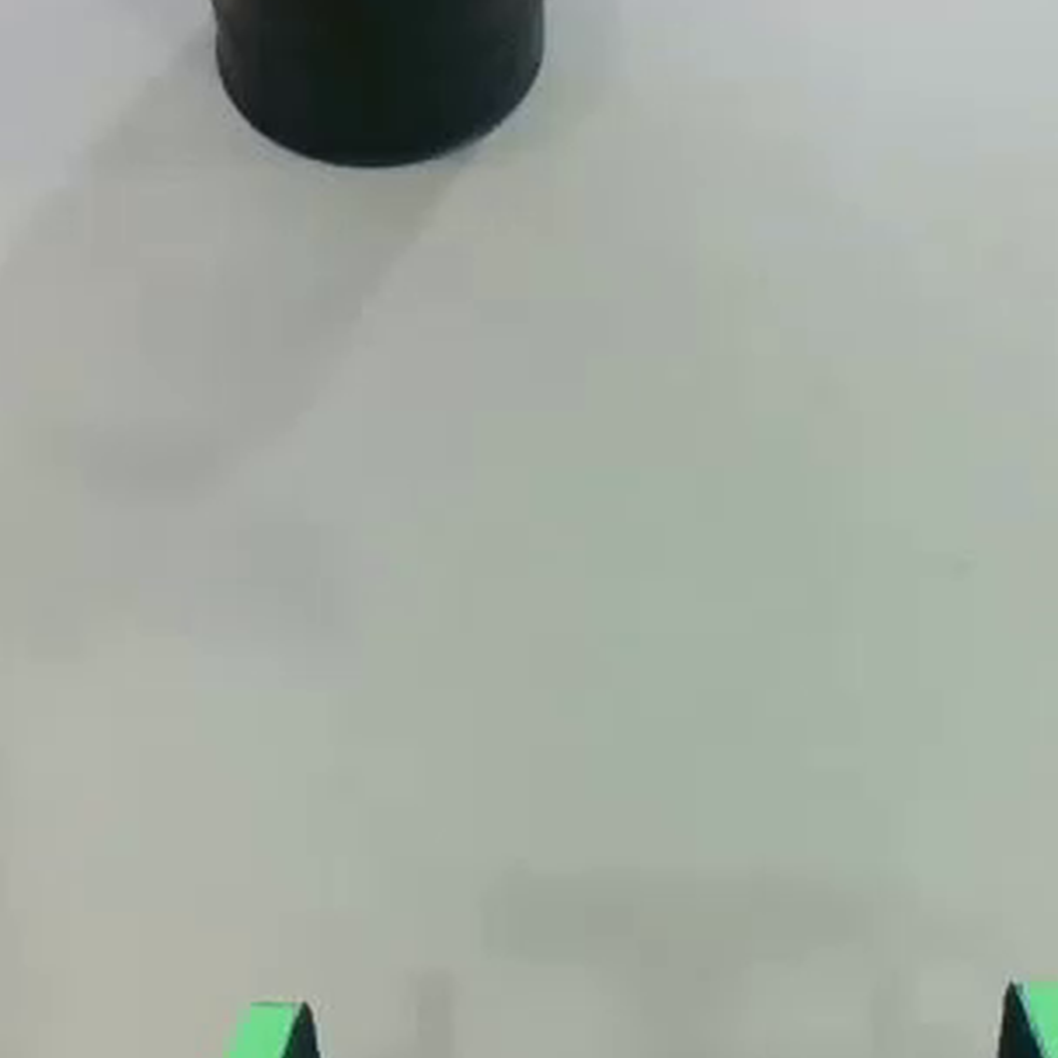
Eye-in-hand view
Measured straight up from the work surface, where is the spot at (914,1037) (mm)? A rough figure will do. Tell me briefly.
It's 0 mm up.

